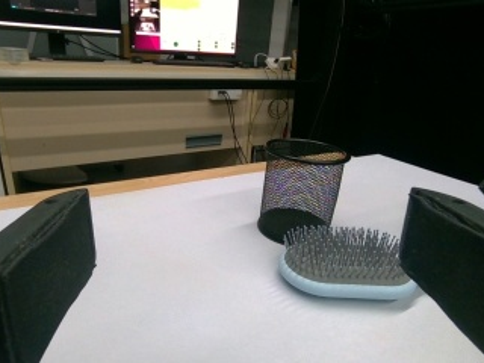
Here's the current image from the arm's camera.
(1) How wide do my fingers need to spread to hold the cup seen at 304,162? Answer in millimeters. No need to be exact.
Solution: It's about 79 millimetres across.
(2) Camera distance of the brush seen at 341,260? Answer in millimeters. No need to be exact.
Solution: Depth: 286 millimetres.
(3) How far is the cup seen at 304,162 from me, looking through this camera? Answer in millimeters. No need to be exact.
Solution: The cup seen at 304,162 sits about 316 millimetres away.
